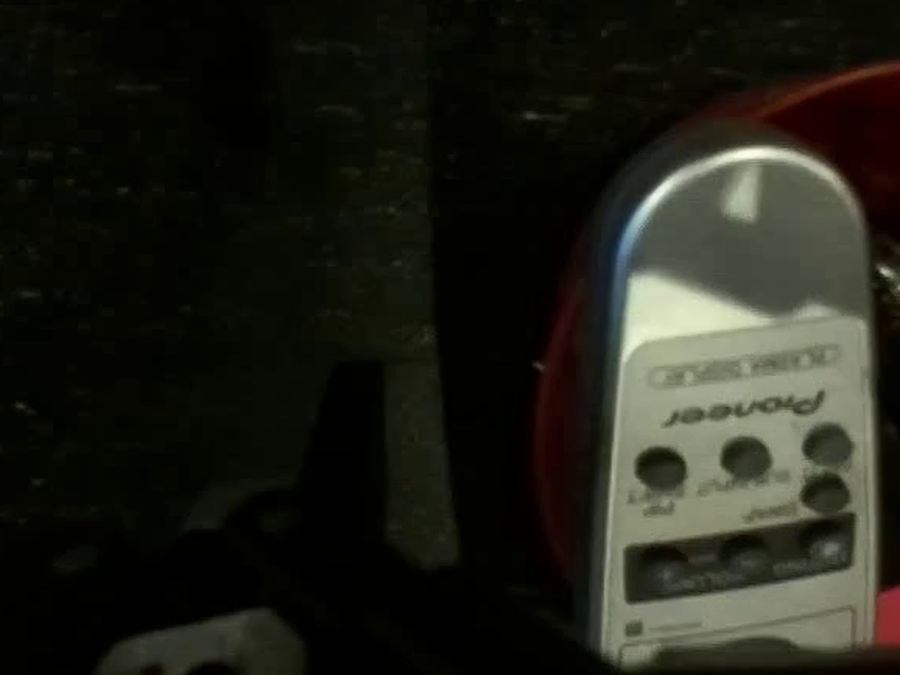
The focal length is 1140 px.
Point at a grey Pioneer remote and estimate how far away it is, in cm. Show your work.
Pixel: (729, 529)
Opposite edges: (583, 395), (872, 395)
Apparent span = 872 - 583 = 289 px
True span: about 4.1 cm
Depth = focal length * true span / apparent span = 1140 * 4.1 / 289 = 16.2 cm
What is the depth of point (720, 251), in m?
0.152
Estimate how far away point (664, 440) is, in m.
0.160
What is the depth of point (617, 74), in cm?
21.0
